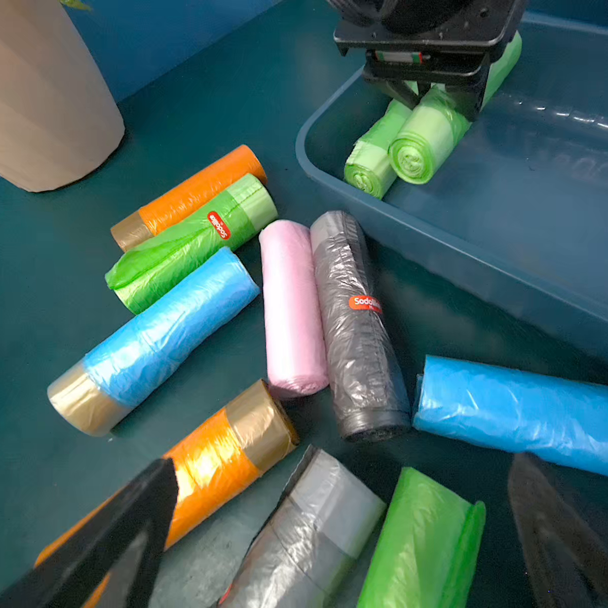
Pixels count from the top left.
claw alignment to the lime roll at x=421, y=536: 4.0 centimetres to the right, 8.4 centimetres down
gripper tip distance to the blue roll at x=552, y=420: 14.2 centimetres
gap fingertips the orange roll at x=221, y=458: 13.0 centimetres
hand lateral shift for the grey roll at x=310, y=536: 1.3 centimetres to the left
TCP vertical move in camera frame for the grey roll at x=310, y=536: Down
